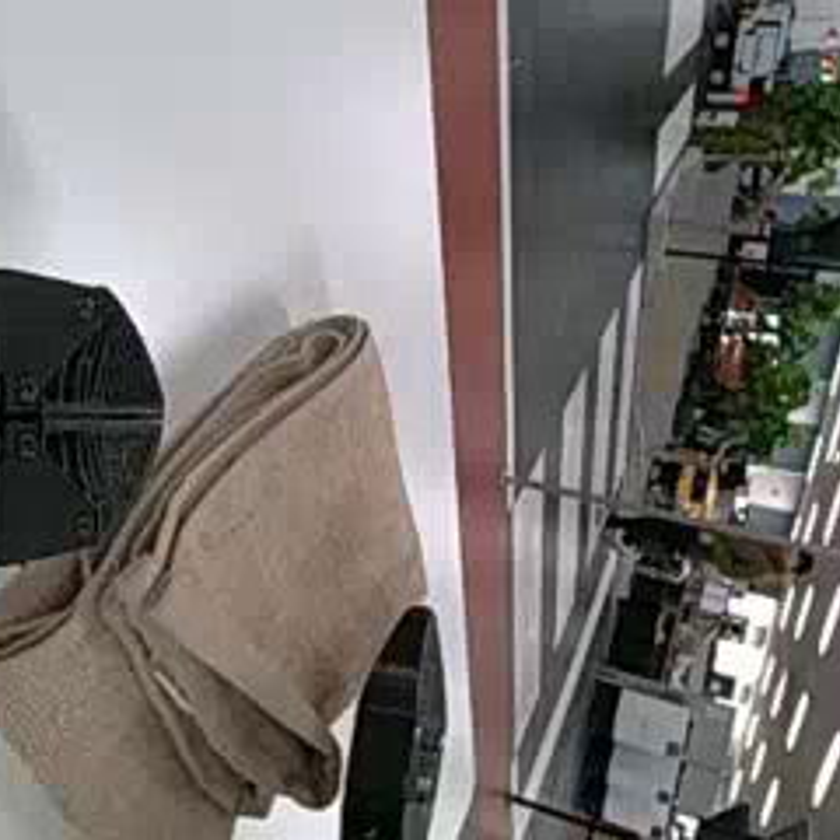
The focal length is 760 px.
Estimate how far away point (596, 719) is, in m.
8.260
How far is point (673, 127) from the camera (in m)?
6.542
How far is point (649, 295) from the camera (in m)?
6.669
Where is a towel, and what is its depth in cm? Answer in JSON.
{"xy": [169, 652], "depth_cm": 26.8}
